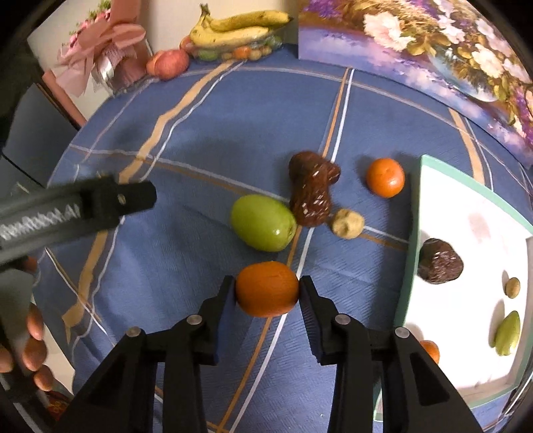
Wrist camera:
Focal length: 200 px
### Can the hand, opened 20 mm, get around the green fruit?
No

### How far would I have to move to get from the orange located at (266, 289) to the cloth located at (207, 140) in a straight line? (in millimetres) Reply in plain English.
Approximately 188 mm.

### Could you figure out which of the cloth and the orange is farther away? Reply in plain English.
The cloth is more distant.

